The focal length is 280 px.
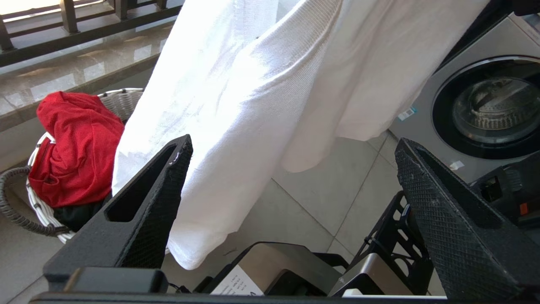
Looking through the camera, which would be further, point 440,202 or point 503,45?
point 503,45

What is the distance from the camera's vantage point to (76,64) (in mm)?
647

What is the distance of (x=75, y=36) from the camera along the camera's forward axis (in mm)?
624

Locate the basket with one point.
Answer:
(120, 99)

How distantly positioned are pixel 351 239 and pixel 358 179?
309 mm

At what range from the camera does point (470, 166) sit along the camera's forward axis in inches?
55.90

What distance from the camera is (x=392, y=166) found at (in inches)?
57.09

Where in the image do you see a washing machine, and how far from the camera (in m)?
(485,105), 1.338 m

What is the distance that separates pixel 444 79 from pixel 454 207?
4.720 ft

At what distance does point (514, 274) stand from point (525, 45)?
1.443 m

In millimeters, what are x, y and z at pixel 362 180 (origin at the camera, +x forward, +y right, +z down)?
(1308, 439, 124)

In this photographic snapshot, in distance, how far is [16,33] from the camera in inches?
21.40

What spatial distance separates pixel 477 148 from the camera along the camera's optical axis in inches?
53.18

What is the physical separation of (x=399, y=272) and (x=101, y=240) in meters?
0.575

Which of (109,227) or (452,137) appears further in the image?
(452,137)

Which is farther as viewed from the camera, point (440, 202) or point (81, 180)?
point (81, 180)

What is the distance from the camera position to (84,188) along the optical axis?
0.478m

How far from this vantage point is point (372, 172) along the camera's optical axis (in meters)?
1.368

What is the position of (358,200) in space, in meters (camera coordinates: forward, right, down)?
(1.234, 0.395, 0.206)
